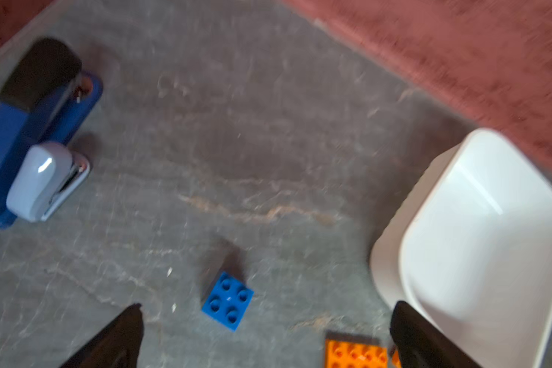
In this image, would the blue brick at [229, 298] be right or left of the orange brick at [356, 364]?
Left
Would you say the blue brick at [229, 298] is wider than 14 mm?
Yes
Does the blue brick at [229, 298] need to move down or up in the image so that it reaches the orange brick at [356, 364]?
Down
